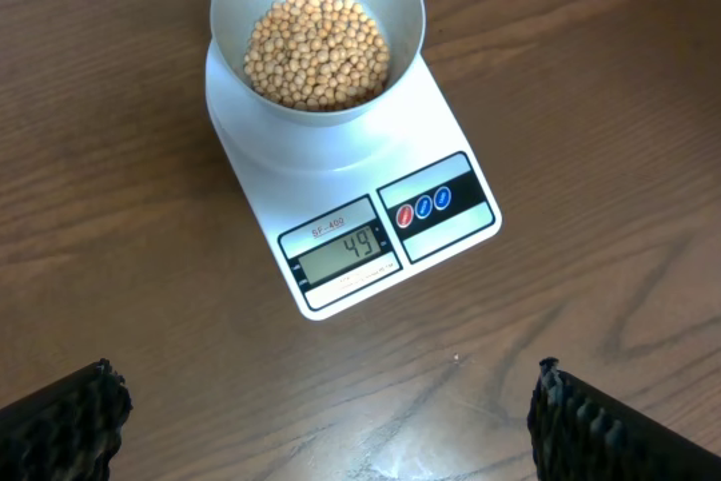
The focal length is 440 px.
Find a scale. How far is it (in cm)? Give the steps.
Location: (354, 201)
Endpoints: (244, 192), (443, 97)
Size in pixels = √((443 - 244)² + (192 - 97)²) = 221 px
True size ≈ 15.1 cm
Distance = focal length × true size / size in pixels = 440 × 15.1 / 221 = 30.1 cm
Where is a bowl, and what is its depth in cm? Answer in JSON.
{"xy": [318, 80], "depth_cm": 26.2}
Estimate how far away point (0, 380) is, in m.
0.280
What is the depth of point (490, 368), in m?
0.296
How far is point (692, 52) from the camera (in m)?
0.341
